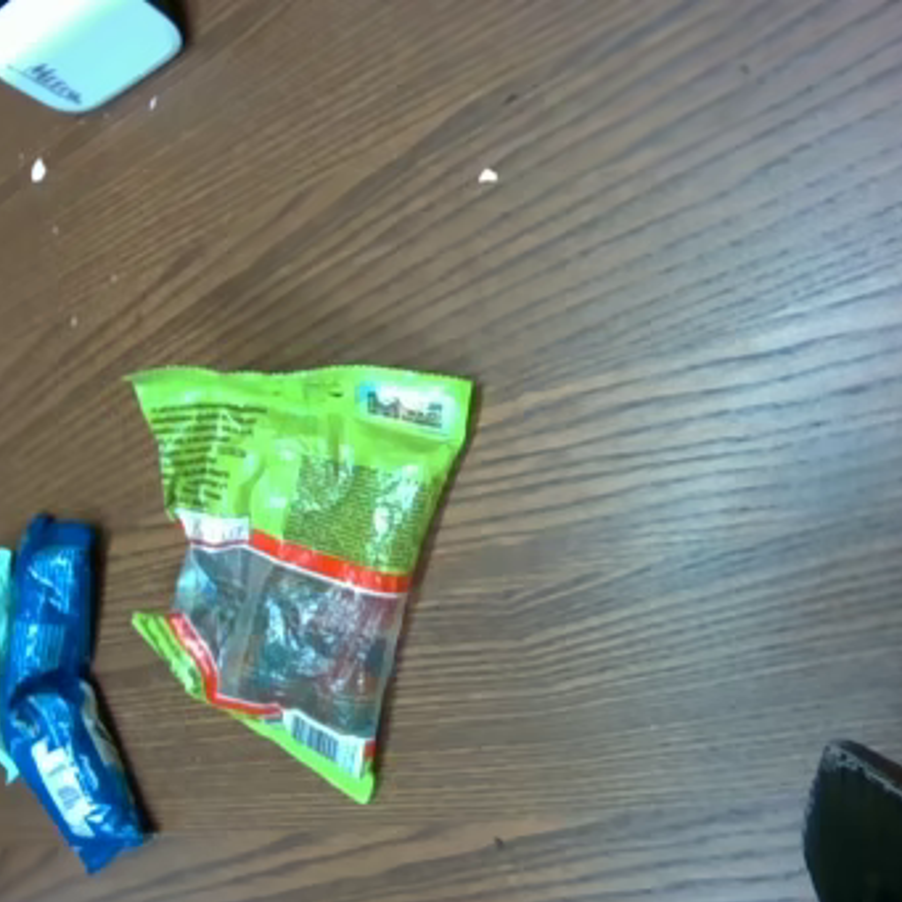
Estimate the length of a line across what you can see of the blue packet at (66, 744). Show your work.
True size ≈ 19.0 cm
Opposite edges: (29, 523), (87, 870)
Apparent size = sqrt((87 - 29)^2 + (870 - 523)^2) = 352 px
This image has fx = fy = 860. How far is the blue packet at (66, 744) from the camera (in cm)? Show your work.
Distance = focal length * true size / apparent size = 860 * 19.0 / 352 = 46.4 cm
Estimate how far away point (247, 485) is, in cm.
36.8
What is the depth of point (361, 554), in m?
0.346
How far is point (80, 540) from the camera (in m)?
0.448
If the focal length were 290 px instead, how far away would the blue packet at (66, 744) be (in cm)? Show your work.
Distance = focal length * true size / apparent size = 290 * 19.0 / 352 = 15.7 cm
